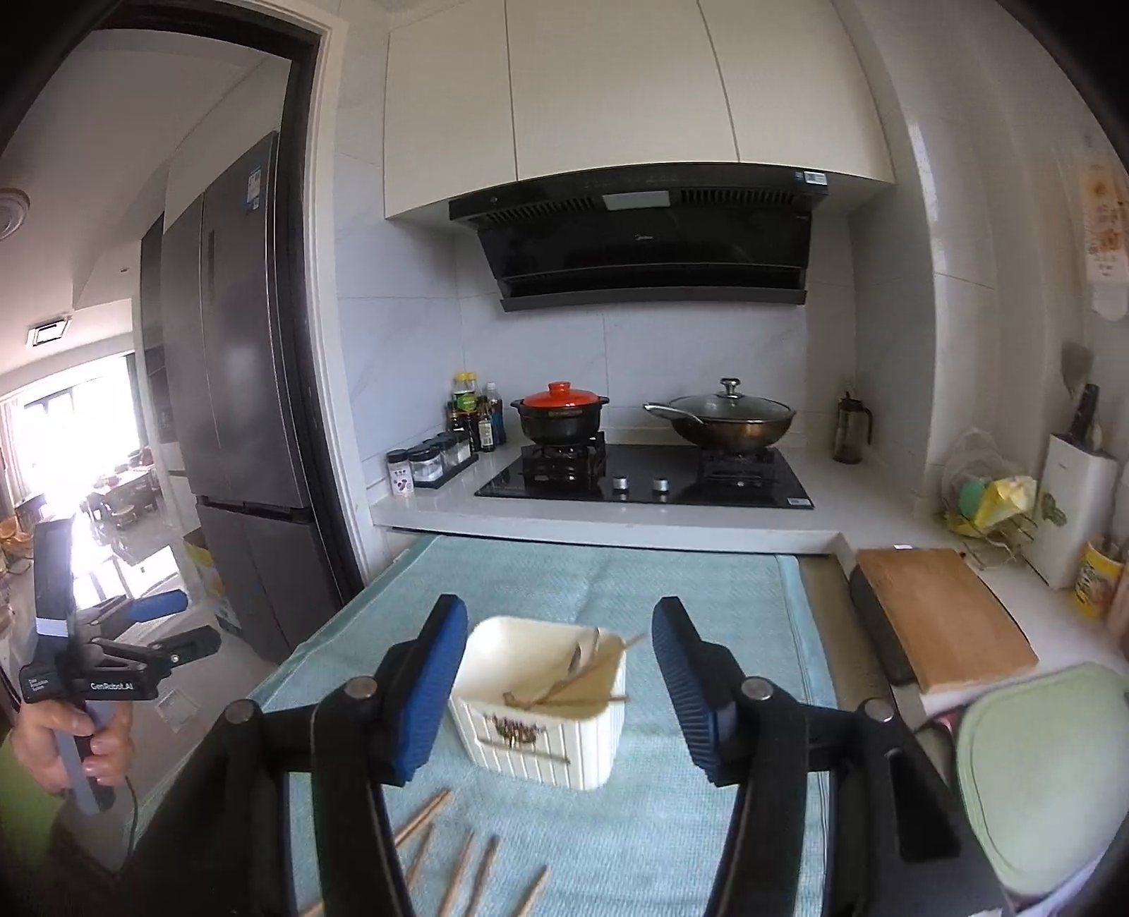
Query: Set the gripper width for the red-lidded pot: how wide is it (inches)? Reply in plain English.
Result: Edge to edge, the red-lidded pot spans 8.5 in.
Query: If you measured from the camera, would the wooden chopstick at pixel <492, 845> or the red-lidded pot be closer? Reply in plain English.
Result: The nearer to the camera, of the wooden chopstick at pixel <492, 845> and the red-lidded pot, is the wooden chopstick.
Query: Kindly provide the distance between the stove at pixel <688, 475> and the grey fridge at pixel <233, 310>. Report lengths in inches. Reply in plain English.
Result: The Euclidean distance from the stove at pixel <688, 475> to the grey fridge at pixel <233, 310> measures 51.1 in.
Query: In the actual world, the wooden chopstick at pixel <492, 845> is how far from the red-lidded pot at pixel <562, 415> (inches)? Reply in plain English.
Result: The actual distance between the wooden chopstick at pixel <492, 845> and the red-lidded pot at pixel <562, 415> is close to 35.2 in.
